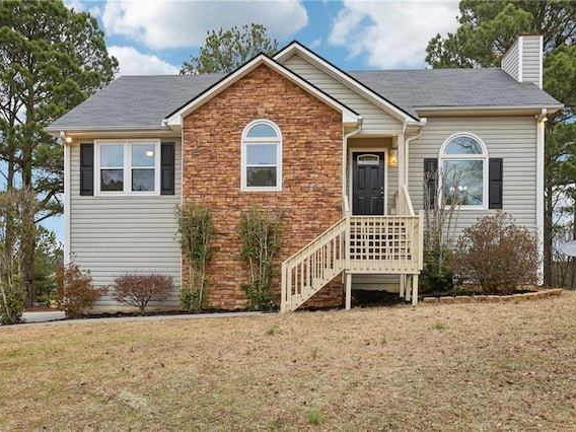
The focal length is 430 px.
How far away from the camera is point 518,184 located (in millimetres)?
10564

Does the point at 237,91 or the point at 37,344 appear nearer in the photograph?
the point at 37,344

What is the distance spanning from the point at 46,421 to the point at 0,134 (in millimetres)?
14988

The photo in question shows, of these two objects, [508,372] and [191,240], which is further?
[191,240]

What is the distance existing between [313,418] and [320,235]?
16.1 feet

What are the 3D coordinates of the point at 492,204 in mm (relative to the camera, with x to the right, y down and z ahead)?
(4987, -285, 10513)

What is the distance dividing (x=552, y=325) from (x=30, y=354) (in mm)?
7257

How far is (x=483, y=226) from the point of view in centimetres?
894

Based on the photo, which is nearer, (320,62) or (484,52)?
(320,62)

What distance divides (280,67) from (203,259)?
14.6 feet

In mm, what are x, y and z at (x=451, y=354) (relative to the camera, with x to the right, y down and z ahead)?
(1927, 1627, 5074)

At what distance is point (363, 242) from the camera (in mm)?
9108

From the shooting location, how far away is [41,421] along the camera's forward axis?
4017 mm

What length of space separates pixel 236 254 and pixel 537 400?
6.63 m

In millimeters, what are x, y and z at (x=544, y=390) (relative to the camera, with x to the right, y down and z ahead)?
(2459, 1679, 4128)

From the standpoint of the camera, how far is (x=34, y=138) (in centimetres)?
1571

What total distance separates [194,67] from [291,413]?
21616 mm

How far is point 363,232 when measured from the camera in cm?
852

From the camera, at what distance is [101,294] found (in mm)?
10411

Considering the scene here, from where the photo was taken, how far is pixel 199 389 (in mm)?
4441

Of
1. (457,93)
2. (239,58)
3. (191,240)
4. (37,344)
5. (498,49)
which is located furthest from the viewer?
(239,58)

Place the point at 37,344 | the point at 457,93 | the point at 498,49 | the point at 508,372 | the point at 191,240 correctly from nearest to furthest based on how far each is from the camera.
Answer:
the point at 508,372, the point at 37,344, the point at 191,240, the point at 457,93, the point at 498,49

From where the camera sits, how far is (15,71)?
15.6 m
